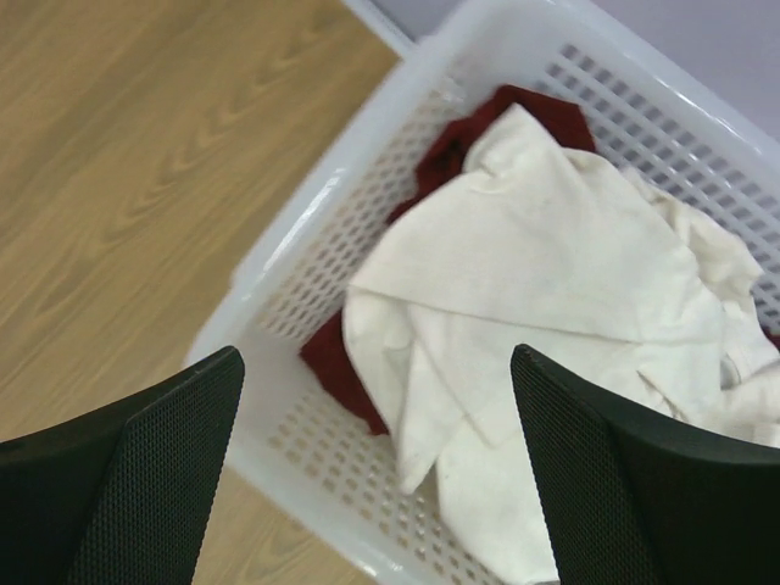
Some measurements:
> Is the white cloth at (549, 250) sitting left or right of the fingertips?
A) left
B) right
B) right
> Would a 7 cm advance of the TCP along its approach vector fall short of the white cloth at (549, 250)?
A) Yes
B) No
A) Yes
